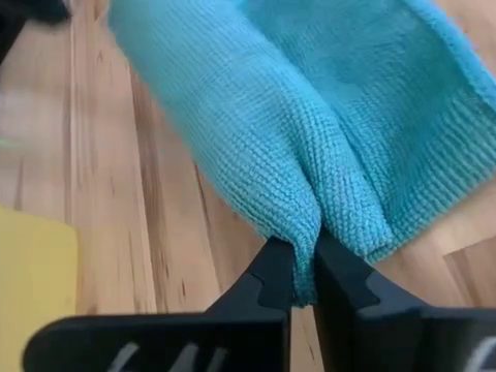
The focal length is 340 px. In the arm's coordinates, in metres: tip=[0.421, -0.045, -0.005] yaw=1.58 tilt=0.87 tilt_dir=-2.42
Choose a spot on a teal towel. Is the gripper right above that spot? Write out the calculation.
Teal towel: pixel (318, 211)
Where the gripper would land: (316, 245)
Gap right in the picture: about 0.008 m
Gap up in the picture: about 0.010 m
Picture right, in the arm's axes = (cos(yaw), sin(yaw)) = (cos(1.58), sin(1.58)) = (-0.009, 1.000)
Picture up, in the arm's axes = (-sin(yaw), cos(yaw)) = (-1.000, -0.009)
Move = gap right * picture right + gap up * picture up = 0.008 * (-0.009, 1.000) + 0.010 * (-1.000, -0.009) = (-0.010, 0.008) m
Goal = tip + move = (0.421, -0.045) + (-0.010, 0.008) = (0.411, -0.037) m
Distance to move = sqrt((-0.010)^2 + 0.008^2) = 0.013 m
Lined up (within 0.02 m)? 0.013 < 0.02, so yes
